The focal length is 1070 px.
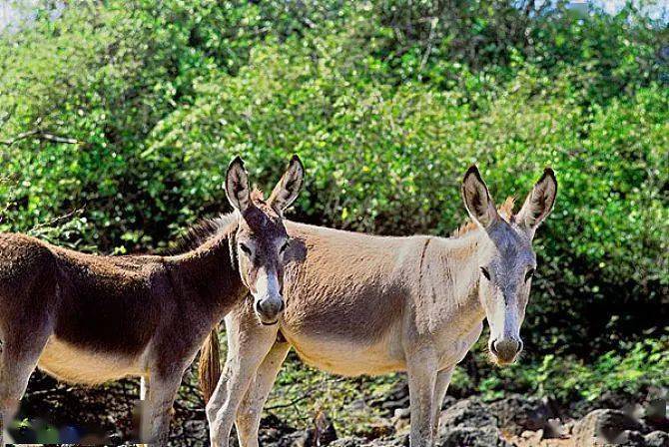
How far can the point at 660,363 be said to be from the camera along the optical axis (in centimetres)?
1208

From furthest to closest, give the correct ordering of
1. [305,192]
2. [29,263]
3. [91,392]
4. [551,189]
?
[305,192] → [91,392] → [551,189] → [29,263]

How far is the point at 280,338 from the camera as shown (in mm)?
7656

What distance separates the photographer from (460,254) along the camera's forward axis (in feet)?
23.6

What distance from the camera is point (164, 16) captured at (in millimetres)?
14422

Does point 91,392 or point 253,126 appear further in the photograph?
point 253,126

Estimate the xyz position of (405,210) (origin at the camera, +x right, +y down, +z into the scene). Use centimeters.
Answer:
(83, -16, 1241)

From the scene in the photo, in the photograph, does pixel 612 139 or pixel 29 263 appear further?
pixel 612 139

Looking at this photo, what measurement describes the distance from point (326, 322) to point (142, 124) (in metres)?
6.38

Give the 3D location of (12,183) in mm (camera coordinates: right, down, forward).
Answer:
(-3039, -382, 10102)

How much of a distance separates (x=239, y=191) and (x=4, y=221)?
4.63m

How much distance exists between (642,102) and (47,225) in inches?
331

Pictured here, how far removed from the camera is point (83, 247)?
10430 mm

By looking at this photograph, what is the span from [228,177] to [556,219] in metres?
7.44

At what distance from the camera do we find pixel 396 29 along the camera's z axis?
51.8ft

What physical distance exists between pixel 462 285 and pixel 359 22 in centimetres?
783

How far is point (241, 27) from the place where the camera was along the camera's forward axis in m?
15.0

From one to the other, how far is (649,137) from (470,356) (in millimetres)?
3896

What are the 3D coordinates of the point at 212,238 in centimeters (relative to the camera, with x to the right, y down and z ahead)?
(-78, 10, 682)

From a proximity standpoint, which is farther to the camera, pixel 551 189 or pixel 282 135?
pixel 282 135

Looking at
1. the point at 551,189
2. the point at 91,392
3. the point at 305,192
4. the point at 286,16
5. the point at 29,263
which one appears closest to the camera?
the point at 29,263

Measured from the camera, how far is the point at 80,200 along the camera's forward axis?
40.3ft

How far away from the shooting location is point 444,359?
7.01m
